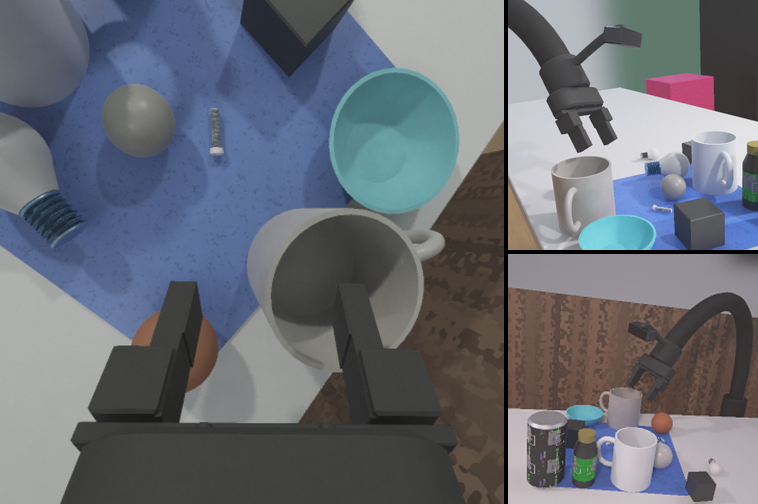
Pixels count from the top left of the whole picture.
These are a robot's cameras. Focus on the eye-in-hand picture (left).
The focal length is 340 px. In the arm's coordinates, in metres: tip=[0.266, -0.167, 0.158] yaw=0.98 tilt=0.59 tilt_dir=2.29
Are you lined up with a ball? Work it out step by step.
Ball: pixel (139, 120)
Spot straight below the gripper: (244, 262)
Offset right in the picture ≈ -0.064 m
Offset up in the picture ≈ 0.091 m
Picture right, in the arm's axes = (cos(yaw), sin(yaw)) = (cos(0.98), sin(0.98)) = (0.557, 0.830)
Picture up, in the arm's axes = (-sin(yaw), cos(yaw)) = (-0.830, 0.557)
Move = offset right × picture right + offset up × picture up = -0.064 × (0.557, 0.830) + 0.091 × (-0.830, 0.557) = (-0.111, -0.002) m
New position = tip + move = (0.266, -0.167) + (-0.111, -0.002) = (0.155, -0.169) m
Distance to move = √((-0.111)² + (-0.002)²) = 0.111 m
Lined up (within 0.02 m)? 0.111 ≥ 0.02, so no
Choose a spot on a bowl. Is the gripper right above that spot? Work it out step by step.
Bowl: pixel (394, 141)
Spot straight below the gripper: (244, 262)
Offset right in the picture ≈ 0.115 m
Offset up in the picture ≈ 0.094 m
Picture right, in the arm's axes = (cos(yaw), sin(yaw)) = (cos(0.98), sin(0.98)) = (0.557, 0.830)
Picture up, in the arm's axes = (-sin(yaw), cos(yaw)) = (-0.830, 0.557)
Move = offset right × picture right + offset up × picture up = 0.115 × (0.557, 0.830) + 0.094 × (-0.830, 0.557) = (-0.014, 0.148) m
New position = tip + move = (0.266, -0.167) + (-0.014, 0.148) = (0.252, -0.019) m
Distance to move = √((-0.014)² + 0.148²) = 0.149 m
Lined up (within 0.02 m)? 0.149 ≥ 0.02, so no
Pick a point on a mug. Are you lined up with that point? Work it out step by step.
Mug: pixel (331, 265)
Spot straight below the gripper: (244, 262)
Offset right in the picture ≈ 0.067 m
Offset up in the picture ≈ -0.002 m
Picture right, in the arm's axes = (cos(yaw), sin(yaw)) = (cos(0.98), sin(0.98)) = (0.557, 0.830)
Picture up, in the arm's axes = (-sin(yaw), cos(yaw)) = (-0.830, 0.557)
Move = offset right × picture right + offset up × picture up = 0.067 × (0.557, 0.830) + (-0.002) × (-0.830, 0.557) = (0.039, 0.054) m
New position = tip + move = (0.266, -0.167) + (0.039, 0.054) = (0.305, -0.113) m
Distance to move = √(0.039² + 0.054²) = 0.067 m
Lined up (within 0.02 m)? 0.067 ≥ 0.02, so no
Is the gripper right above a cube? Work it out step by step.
Cube: pixel (291, 26)
Spot straight below the gripper: (244, 262)
Offset right in the picture ≈ 0.022 m
Offset up in the picture ≈ 0.146 m
Picture right, in the arm's axes = (cos(yaw), sin(yaw)) = (cos(0.98), sin(0.98)) = (0.557, 0.830)
Picture up, in the arm's axes = (-sin(yaw), cos(yaw)) = (-0.830, 0.557)
Move = offset right × picture right + offset up × picture up = 0.022 × (0.557, 0.830) + 0.146 × (-0.830, 0.557) = (-0.109, 0.100) m
New position = tip + move = (0.266, -0.167) + (-0.109, 0.100) = (0.157, -0.067) m
Distance to move = √((-0.109)² + 0.100²) = 0.148 m
Lined up (within 0.02 m)? 0.148 ≥ 0.02, so no
